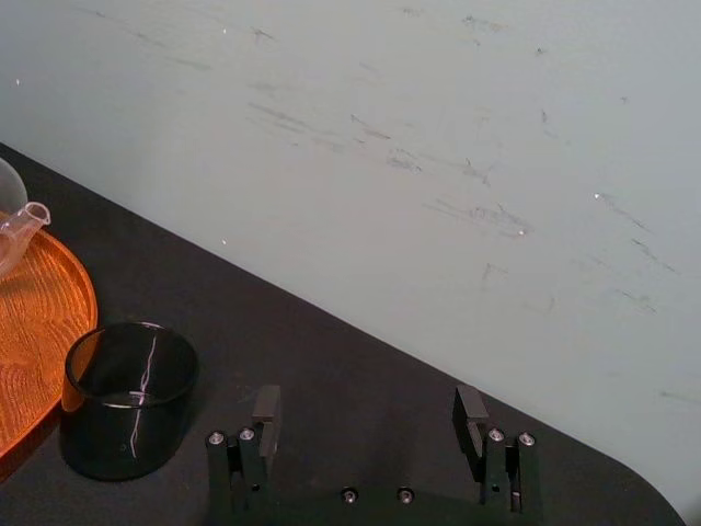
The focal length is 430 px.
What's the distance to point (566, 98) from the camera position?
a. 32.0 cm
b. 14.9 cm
a
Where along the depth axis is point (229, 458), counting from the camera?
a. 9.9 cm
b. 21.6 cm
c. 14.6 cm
c
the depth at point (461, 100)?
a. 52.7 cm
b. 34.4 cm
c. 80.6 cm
b
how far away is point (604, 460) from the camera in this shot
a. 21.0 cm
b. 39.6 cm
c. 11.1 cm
b
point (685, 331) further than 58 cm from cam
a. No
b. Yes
a
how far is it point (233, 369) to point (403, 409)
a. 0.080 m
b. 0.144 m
b
